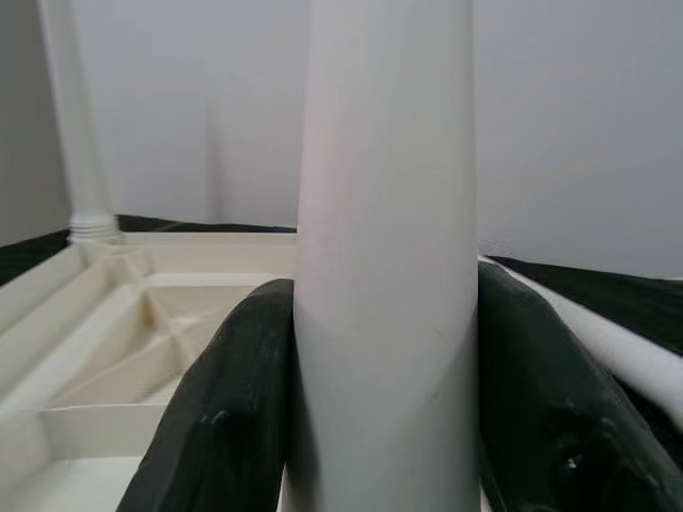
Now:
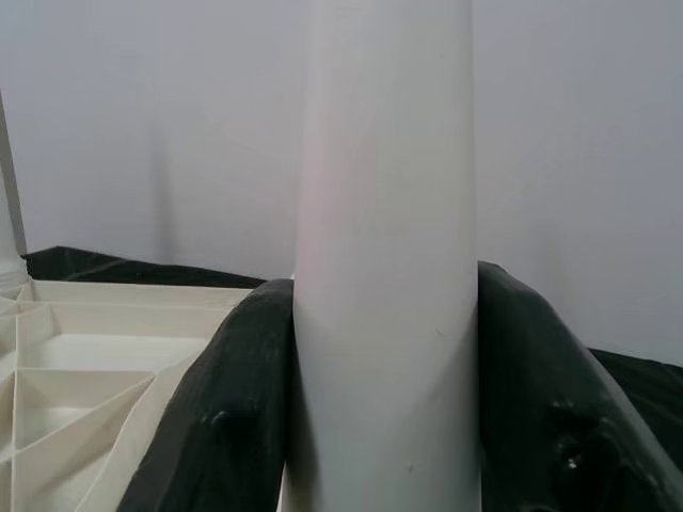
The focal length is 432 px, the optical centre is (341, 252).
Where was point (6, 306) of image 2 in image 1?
[111, 250]
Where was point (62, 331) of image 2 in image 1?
[156, 270]
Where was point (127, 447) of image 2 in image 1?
hidden
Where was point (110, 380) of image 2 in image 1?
[218, 291]
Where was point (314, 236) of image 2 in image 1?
moved
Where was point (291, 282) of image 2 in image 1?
on the gripper
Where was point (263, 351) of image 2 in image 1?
on the gripper
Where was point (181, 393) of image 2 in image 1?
on the gripper
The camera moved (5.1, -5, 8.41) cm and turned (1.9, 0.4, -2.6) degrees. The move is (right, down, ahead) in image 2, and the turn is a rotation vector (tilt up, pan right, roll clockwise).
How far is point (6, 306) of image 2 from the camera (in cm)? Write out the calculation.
Match in image 1: (111, 250)
Lens distortion: small
With the camera's turn undone = (111, 250) rotated by (-1.9, -0.4, 2.6) degrees = (107, 254)
Disparity in x = 107 - 6 = 101 px
Pixels from centre = 107 - 341 = -234 px
Depth = (focal length · move right - pixels from centre · move ahead) / disparity = (432 · 5.1 - (-234) · 8.41) / 101 = (2203.2 - (-1967.94)) / 101 = 4171.14 / 101 = 41.3 cm
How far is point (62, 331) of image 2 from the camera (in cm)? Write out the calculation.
Match in image 1: (156, 270)
Lens distortion: small
With the camera's turn undone = (156, 270) rotated by (-1.9, -0.4, 2.6) degrees = (151, 276)
Disparity in x = 151 - 62 = 89 px
Pixels from centre = 151 - 341 = -190 px
Depth = (focal length · move right - pixels from centre · move ahead) / disparity = (432 · 5.1 - (-190) · 8.41) / 89 = (2203.2 - (-1597.9)) / 89 = 3801.1 / 89 = 42.7 cm
